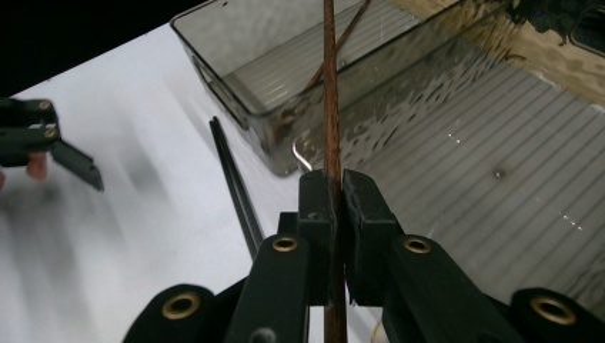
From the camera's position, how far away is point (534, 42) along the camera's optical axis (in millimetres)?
276

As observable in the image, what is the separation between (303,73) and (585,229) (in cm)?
26.0

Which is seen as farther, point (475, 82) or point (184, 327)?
point (475, 82)

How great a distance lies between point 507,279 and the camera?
193 millimetres

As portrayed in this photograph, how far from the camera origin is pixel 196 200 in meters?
0.256

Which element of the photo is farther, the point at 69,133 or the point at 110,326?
the point at 69,133

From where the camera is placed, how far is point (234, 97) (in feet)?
0.671

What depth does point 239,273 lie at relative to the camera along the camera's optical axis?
218 mm

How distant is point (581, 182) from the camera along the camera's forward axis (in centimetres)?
22.1

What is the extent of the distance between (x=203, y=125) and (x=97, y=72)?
0.183m

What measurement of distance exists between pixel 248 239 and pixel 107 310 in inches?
4.31

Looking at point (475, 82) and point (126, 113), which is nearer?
point (475, 82)

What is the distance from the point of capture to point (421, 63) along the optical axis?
208 mm

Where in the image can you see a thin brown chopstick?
(328,92)

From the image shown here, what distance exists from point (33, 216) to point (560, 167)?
432 millimetres

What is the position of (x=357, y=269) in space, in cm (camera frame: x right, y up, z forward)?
(1.3, -2.4, 7.5)

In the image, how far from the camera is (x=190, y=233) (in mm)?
240

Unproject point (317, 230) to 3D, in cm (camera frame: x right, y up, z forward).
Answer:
(0.4, -1.4, 7.3)
